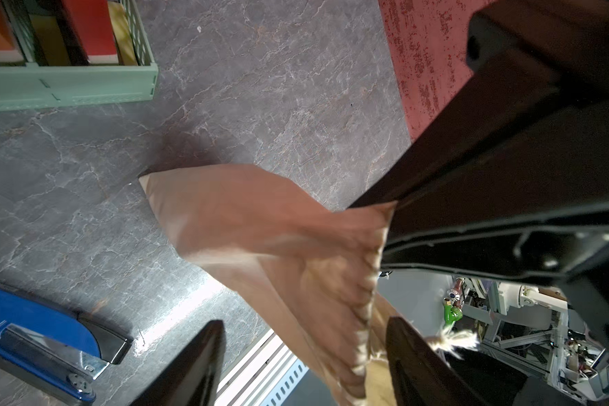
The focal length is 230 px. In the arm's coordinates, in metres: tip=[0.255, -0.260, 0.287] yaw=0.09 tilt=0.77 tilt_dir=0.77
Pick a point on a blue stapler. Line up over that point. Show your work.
Blue stapler: pixel (51, 346)
Spot straight below the gripper: (306, 329)
Error right in the picture: about -0.124 m
Error up in the picture: about -0.085 m
Picture right, in the arm's axes = (cos(yaw), sin(yaw)) = (cos(0.09), sin(0.09)) = (0.996, 0.090)
Picture up, in the arm's axes = (-sin(yaw), cos(yaw)) = (-0.090, 0.996)
Move = error right * picture right + error up * picture up = -0.124 * (0.996, 0.090) + (-0.085) * (-0.090, 0.996) = (-0.116, -0.096) m
Goal = tip + move = (0.255, -0.260) + (-0.116, -0.096) = (0.139, -0.356) m
Distance to move = sqrt((-0.116)^2 + (-0.096)^2) = 0.151 m
Lined up before the move (within 0.02 m)? 0.151 >= 0.02, so no
